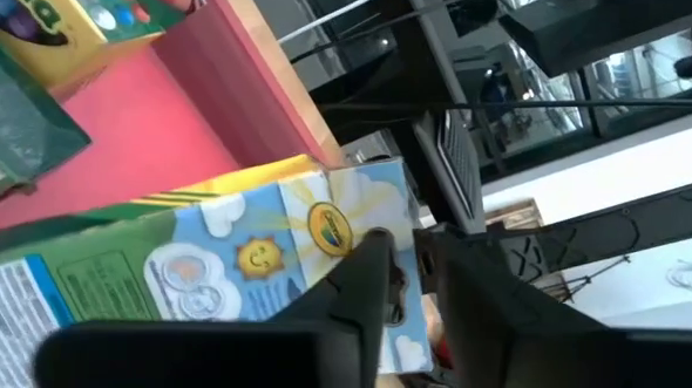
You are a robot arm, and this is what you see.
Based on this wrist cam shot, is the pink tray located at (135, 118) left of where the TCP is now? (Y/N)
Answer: Y.
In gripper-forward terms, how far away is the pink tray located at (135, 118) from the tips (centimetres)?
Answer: 12.7
